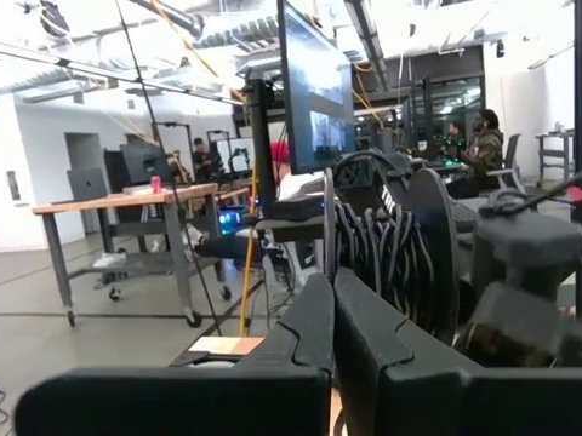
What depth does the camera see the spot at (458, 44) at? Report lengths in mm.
5258 millimetres
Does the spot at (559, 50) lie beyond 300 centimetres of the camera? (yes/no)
yes
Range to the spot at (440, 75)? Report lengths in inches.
214.2 inches
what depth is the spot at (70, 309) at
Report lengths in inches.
121.8 inches
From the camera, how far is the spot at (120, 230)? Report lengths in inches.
130.5 inches
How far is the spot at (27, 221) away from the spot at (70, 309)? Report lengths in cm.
291.8 centimetres
